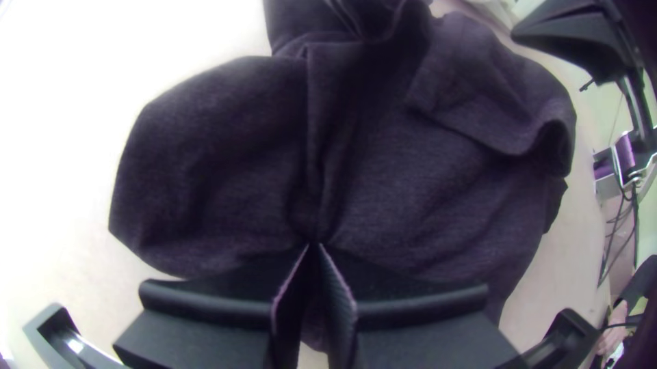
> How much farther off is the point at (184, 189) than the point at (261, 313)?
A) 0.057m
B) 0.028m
A
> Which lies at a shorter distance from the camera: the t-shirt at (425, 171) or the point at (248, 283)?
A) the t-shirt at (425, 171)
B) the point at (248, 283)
B
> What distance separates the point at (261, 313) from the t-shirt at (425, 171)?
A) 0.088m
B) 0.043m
A
